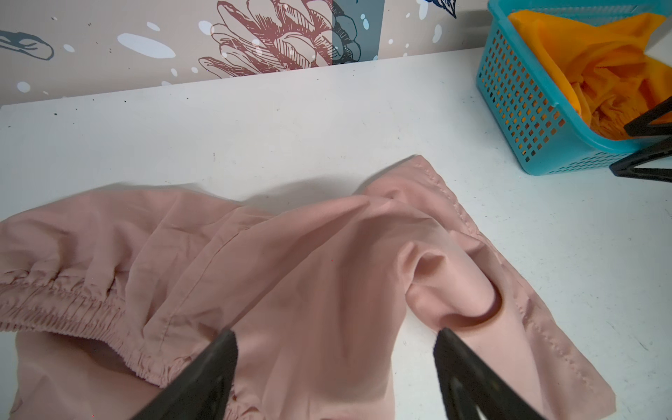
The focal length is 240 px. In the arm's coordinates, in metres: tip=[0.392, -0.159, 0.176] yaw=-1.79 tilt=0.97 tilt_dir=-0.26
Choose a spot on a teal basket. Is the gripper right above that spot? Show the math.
Teal basket: at (554, 143)
Spot straight below the gripper: (323, 342)
Error right in the image ≈ 0.270 m
Error up in the image ≈ 0.189 m
Image right, in the arm's axes = (cos(yaw), sin(yaw)) = (cos(-1.79), sin(-1.79)) = (-0.217, -0.976)
Image up, in the arm's axes = (-sin(yaw), cos(yaw)) = (0.976, -0.217)
Move = error right × image right + error up × image up = 0.270 × (-0.217, -0.976) + 0.189 × (0.976, -0.217) = (0.126, -0.305) m
Goal = tip + move = (0.392, -0.159) + (0.126, -0.305) = (0.518, -0.464) m
Length of the move = √(0.126² + (-0.305)²) = 0.330 m
Lined up (within 0.02 m)? 0.330 ≥ 0.02, so no
